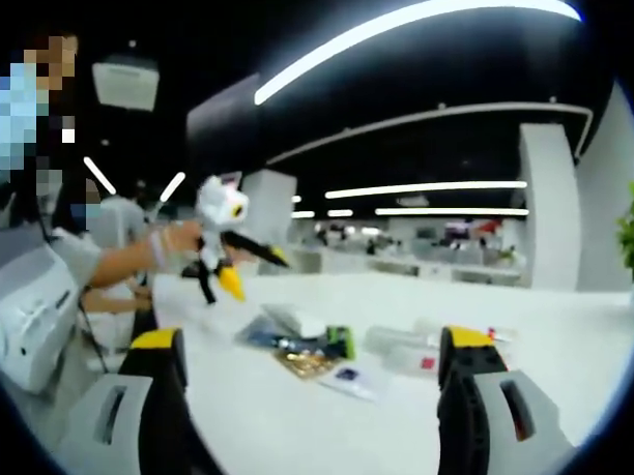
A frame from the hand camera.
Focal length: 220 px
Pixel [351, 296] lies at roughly 604 mm from the camera.
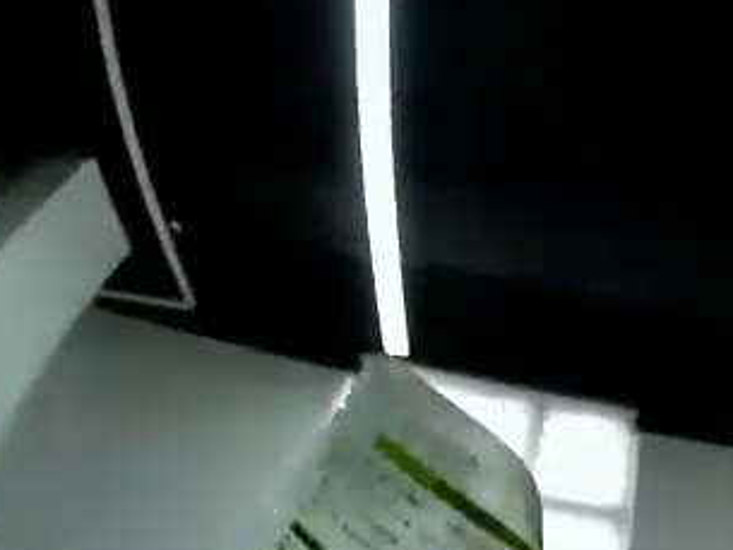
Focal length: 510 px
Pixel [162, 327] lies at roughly 3520 mm from the camera.
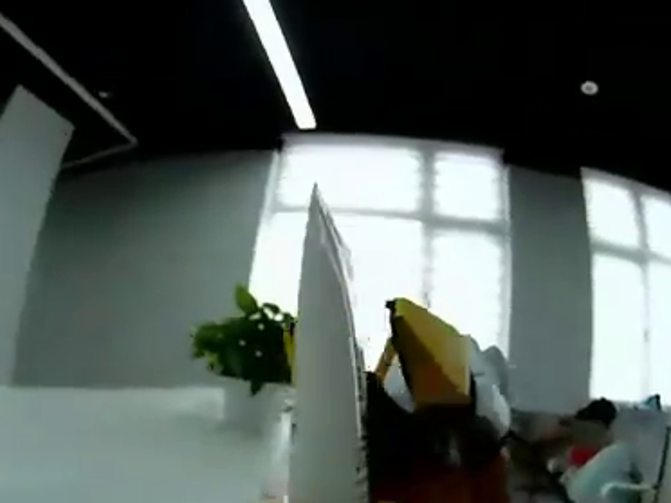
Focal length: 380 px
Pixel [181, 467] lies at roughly 471 mm from the camera.
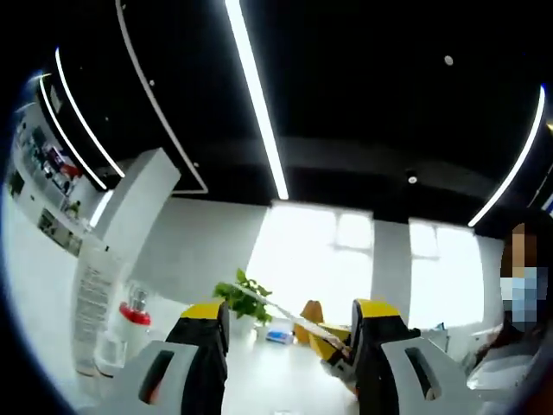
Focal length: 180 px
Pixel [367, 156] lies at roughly 2144 mm from the camera.
